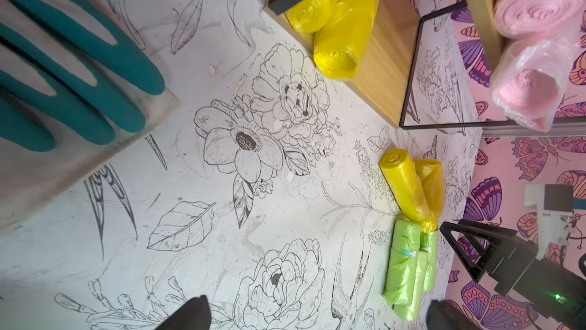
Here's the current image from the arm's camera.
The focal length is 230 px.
> If we cropped this photo down to only its left half, would the teal-fingered glove still be in it?
A) no B) yes
B)
> To stop the teal-fingered glove from being pushed sideways into the labelled yellow roll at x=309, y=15, which side of the teal-fingered glove should a stopper go on, right or left, as the camera sees it?
A) left B) right
B)
> Which statement about distance from the camera is false: the teal-fingered glove is nearer or the labelled yellow roll is nearer?
A) the labelled yellow roll is nearer B) the teal-fingered glove is nearer
A)
> A time-of-flight sensor at the camera times light round trips. Which gives the shorter round trip: the teal-fingered glove or the labelled yellow roll?
A) the teal-fingered glove B) the labelled yellow roll
A)
